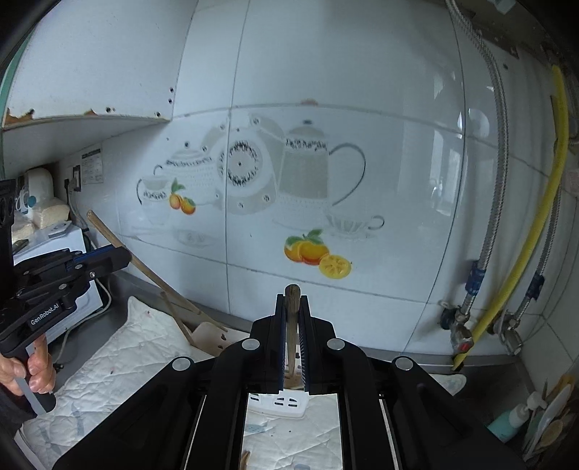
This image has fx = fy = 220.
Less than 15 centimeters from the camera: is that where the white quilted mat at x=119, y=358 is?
nope
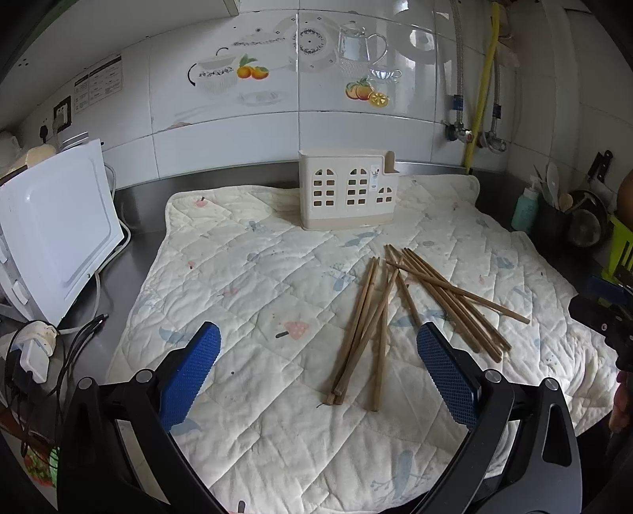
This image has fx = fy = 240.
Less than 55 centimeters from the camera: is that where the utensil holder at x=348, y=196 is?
yep
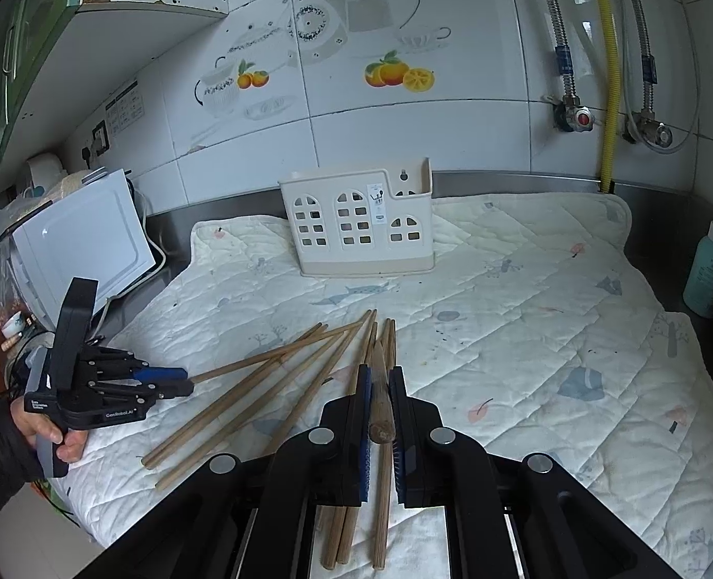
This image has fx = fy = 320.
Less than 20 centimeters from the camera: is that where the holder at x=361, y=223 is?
nope
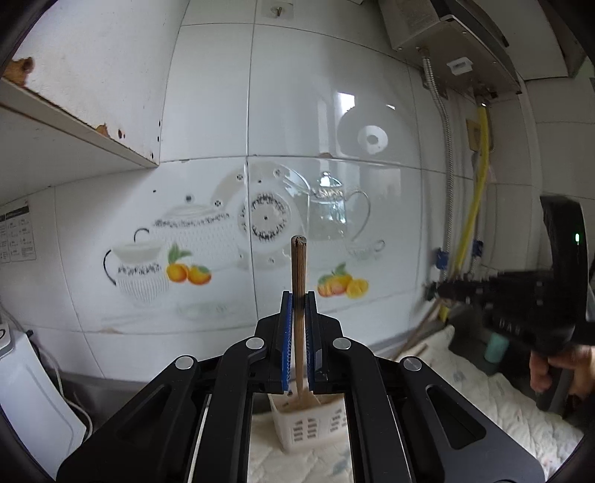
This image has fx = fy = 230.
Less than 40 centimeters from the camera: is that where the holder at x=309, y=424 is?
yep
